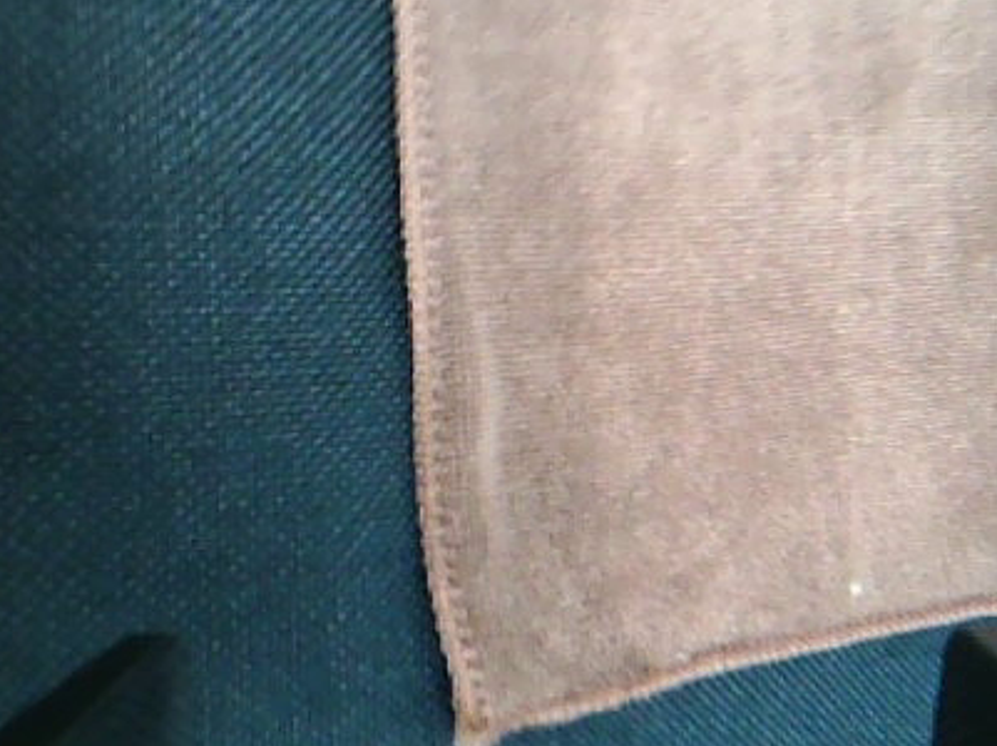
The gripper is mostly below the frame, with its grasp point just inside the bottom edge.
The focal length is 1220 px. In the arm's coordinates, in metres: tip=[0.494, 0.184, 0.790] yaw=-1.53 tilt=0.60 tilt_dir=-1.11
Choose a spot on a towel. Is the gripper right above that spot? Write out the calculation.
Towel: pixel (819, 257)
Where the gripper would land: (323, 570)
Offset right in the image ≈ 0.100 m
Offset up in the image ≈ 0.044 m
Image right, in the arm's axes = (cos(yaw), sin(yaw)) = (cos(-1.53), sin(-1.53)) = (0.041, -0.999)
Image up, in the arm's axes = (-sin(yaw), cos(yaw)) = (0.999, 0.041)
Move = offset right * image right + offset up * image up = 0.100 * (0.041, -0.999) + 0.044 * (0.999, 0.041) = (0.048, -0.098) m
New position = tip + move = (0.494, 0.184) + (0.048, -0.098) = (0.542, 0.086) m
Distance to move = sqrt(0.048^2 + (-0.098)^2) = 0.109 m
Lined up (within 0.02 m)? 0.109 >= 0.02, so no
